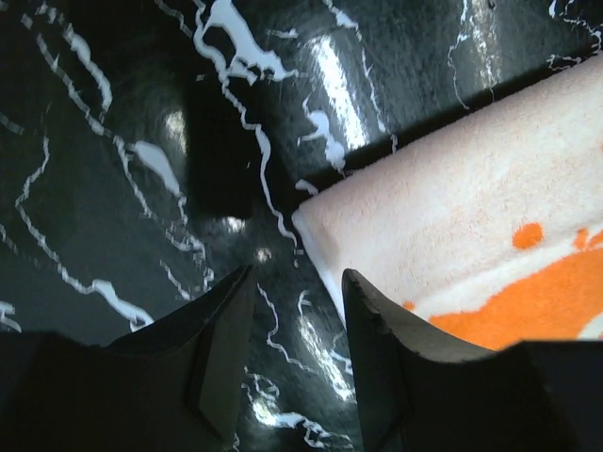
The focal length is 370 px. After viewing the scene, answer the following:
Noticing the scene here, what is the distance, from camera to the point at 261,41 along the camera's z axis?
0.445ft

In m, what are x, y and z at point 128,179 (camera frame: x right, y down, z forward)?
(-0.073, -0.021, 0.152)

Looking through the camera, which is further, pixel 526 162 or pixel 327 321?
pixel 327 321

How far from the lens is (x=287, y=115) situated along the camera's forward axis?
5.92 inches

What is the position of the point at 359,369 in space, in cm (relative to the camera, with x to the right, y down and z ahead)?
(1.7, 4.3, 11.2)

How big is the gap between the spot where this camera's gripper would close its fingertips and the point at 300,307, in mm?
57

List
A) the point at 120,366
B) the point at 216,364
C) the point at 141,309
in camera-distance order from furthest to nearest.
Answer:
the point at 141,309, the point at 216,364, the point at 120,366

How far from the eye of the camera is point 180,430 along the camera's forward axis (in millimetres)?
70

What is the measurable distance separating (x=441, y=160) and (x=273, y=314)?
11.5 cm

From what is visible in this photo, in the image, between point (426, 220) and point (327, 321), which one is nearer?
point (426, 220)

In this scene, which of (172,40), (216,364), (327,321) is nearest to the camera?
(216,364)

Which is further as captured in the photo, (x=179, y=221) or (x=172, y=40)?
(x=179, y=221)

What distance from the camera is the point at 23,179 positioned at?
14.6 centimetres

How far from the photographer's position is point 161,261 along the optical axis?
0.17 metres

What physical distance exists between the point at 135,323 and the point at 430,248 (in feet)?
0.51

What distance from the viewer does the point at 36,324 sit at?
0.589ft

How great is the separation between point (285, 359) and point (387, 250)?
0.10 metres

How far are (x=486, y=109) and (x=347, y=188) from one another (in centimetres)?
7.1

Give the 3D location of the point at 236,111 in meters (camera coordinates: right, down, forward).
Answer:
(-0.026, -0.047, 0.146)

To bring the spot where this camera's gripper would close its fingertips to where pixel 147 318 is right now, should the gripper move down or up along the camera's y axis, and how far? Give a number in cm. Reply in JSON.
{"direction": "down", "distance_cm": 2.7}

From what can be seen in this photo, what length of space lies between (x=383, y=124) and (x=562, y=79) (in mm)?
75

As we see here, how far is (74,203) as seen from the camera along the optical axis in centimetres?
15.4

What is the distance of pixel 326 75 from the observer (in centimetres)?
14.5

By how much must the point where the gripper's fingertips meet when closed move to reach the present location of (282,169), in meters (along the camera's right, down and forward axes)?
(-0.007, -0.046, 0.012)

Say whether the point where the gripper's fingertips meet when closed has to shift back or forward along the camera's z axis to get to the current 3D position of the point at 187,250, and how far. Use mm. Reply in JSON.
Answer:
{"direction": "forward", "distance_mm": 24}

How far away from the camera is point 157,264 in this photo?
174mm

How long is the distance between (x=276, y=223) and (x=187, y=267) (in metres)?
0.05
